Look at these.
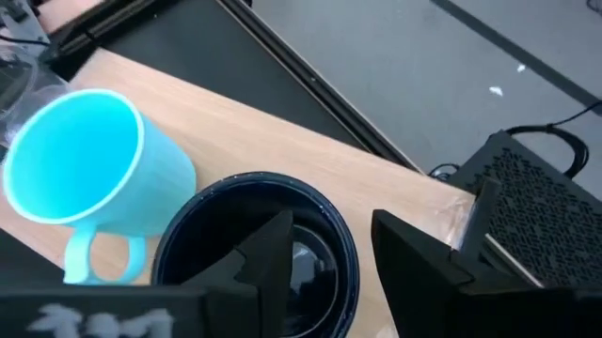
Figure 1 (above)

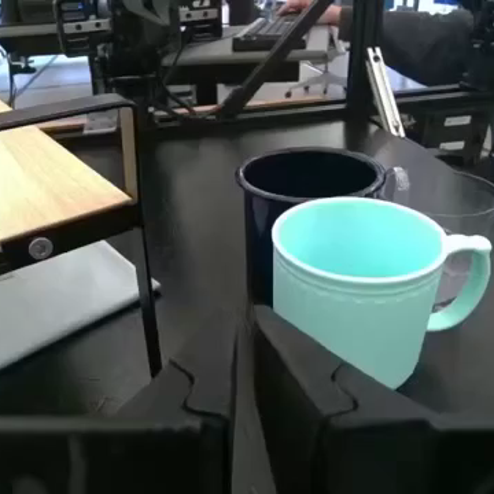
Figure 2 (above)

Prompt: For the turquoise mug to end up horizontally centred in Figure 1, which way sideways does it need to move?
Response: right

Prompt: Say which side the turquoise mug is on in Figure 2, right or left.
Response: right

